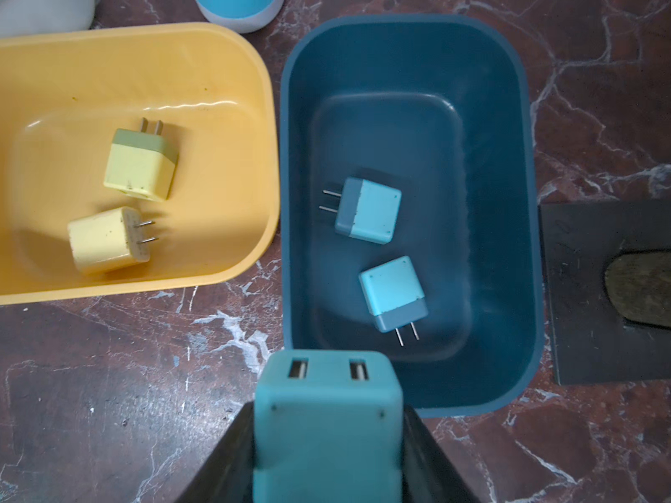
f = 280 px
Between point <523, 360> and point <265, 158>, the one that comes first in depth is point <523, 360>.
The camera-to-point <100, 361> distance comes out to 9.0 inches.
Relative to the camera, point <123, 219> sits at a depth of 8.3 inches.
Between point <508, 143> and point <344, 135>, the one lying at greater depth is point <344, 135>.
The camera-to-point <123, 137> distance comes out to 8.4 inches.
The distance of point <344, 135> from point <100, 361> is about 10.8 inches.
